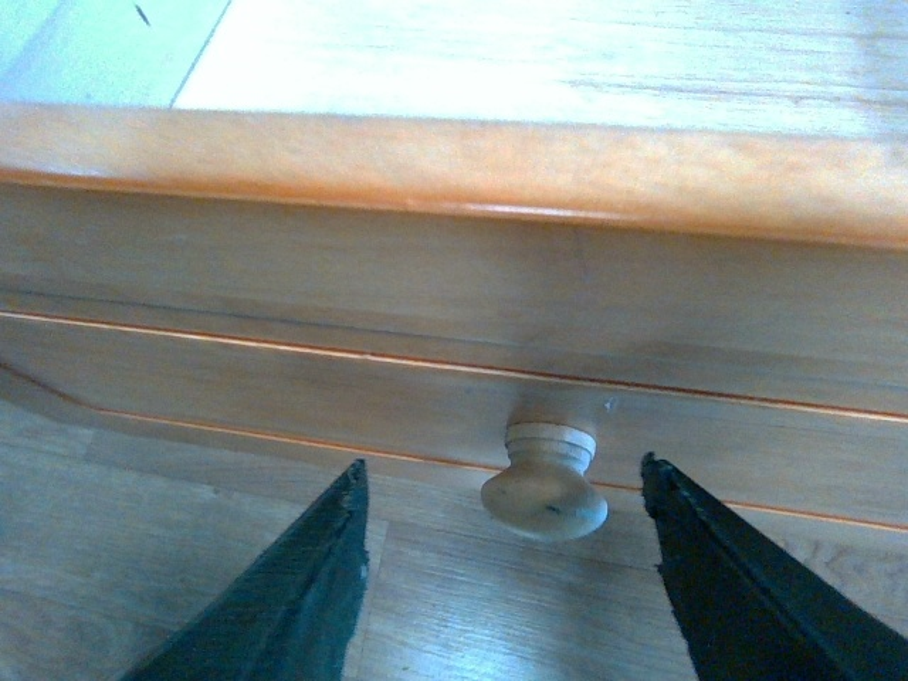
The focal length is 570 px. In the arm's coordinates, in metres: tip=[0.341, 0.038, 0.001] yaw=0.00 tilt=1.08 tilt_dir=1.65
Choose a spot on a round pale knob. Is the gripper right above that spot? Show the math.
Round pale knob: pixel (548, 485)
Spot straight below the gripper: (502, 488)
Gap right in the picture ~ 0.008 m
Gap up in the picture ~ 0.000 m
Picture right, in the arm's axes = (cos(yaw), sin(yaw)) = (cos(0.00), sin(0.00)) = (1.000, 0.000)
Picture up, in the arm's axes = (-sin(yaw), cos(yaw)) = (0.000, 1.000)
Move = gap right * picture right + gap up * picture up = 0.008 * (1.000, 0.000) + 0.000 * (0.000, 1.000) = (0.008, 0.000) m
Target = tip + move = (0.341, 0.038) + (0.008, 0.000) = (0.349, 0.038) m
Distance to move = sqrt(0.008**2 + 0.000**2) = 0.008 m
Lined up (within 0.02 m)? 0.008 < 0.02, so yes
